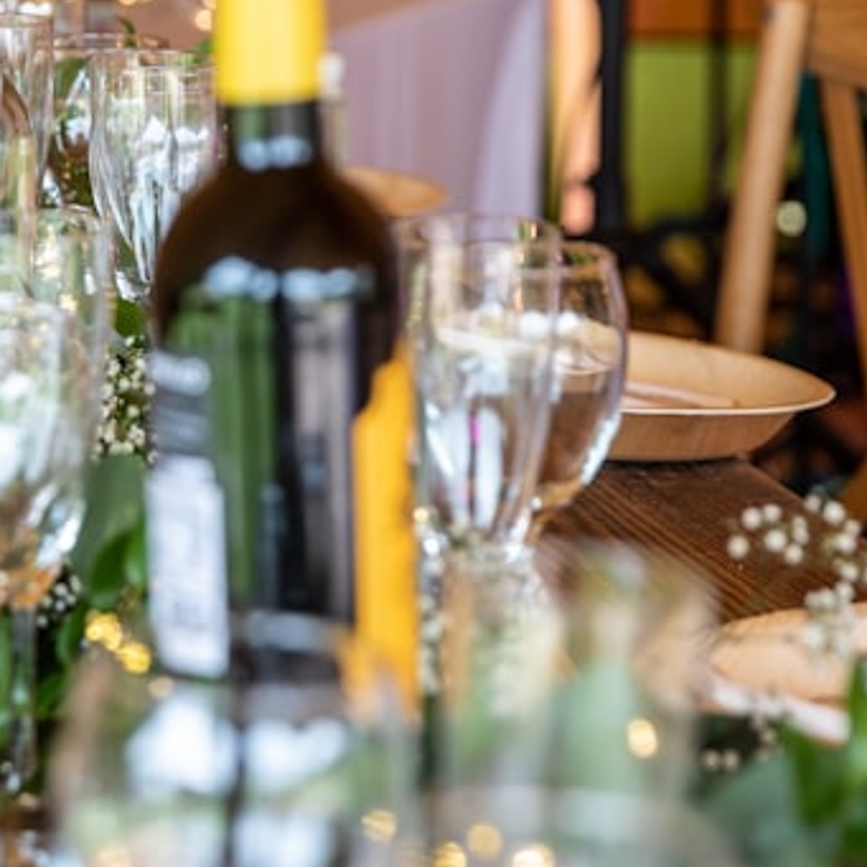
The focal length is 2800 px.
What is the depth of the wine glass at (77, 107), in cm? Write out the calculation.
Endpoints: (105, 33), (92, 205)
Physical span: about 10.1 cm
Span in the image = sqrt((105 - 92)^2 + (205 - 33)^2) = 172 px
Distance from the camera = focal length * physical span / span in the image = 2800 * 10.1 / 172 = 164.4 cm
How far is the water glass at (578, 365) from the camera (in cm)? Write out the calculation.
Endpoints: (587, 242), (564, 507)
Physical span: about 9.8 cm
Span in the image = sqrt((587 - 564)^2 + (507 - 242)^2) = 266 px
Distance from the camera = focal length * physical span / span in the image = 2800 * 9.8 / 266 = 103.2 cm
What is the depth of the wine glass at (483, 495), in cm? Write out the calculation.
Endpoints: (470, 214), (470, 709)
Physical span: about 17.6 cm
Span in the image = 709 - 214 = 495 px
Distance from the camera = focal length * physical span / span in the image = 2800 * 17.6 / 495 = 99.6 cm
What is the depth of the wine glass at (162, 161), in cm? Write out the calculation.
Endpoints: (153, 54), (143, 304)
Physical span: about 11.7 cm
Span in the image = sqrt((153 - 143)^2 + (304 - 54)^2) = 250 px
Distance from the camera = focal length * physical span / span in the image = 2800 * 11.7 / 250 = 131.0 cm
